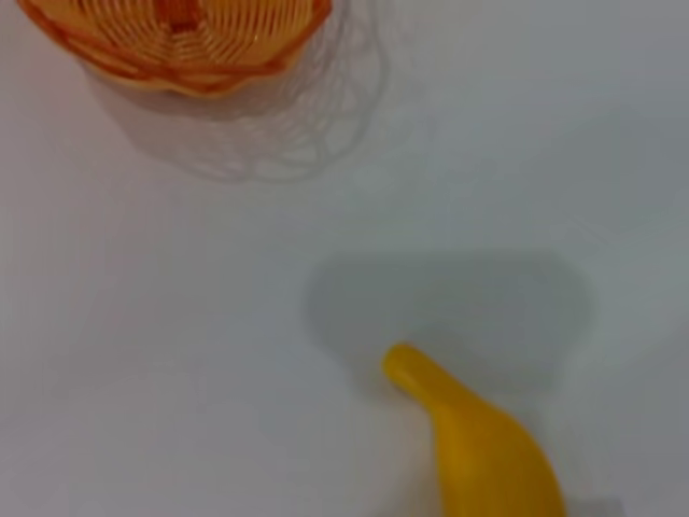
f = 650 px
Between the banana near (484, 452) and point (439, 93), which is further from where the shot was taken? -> point (439, 93)
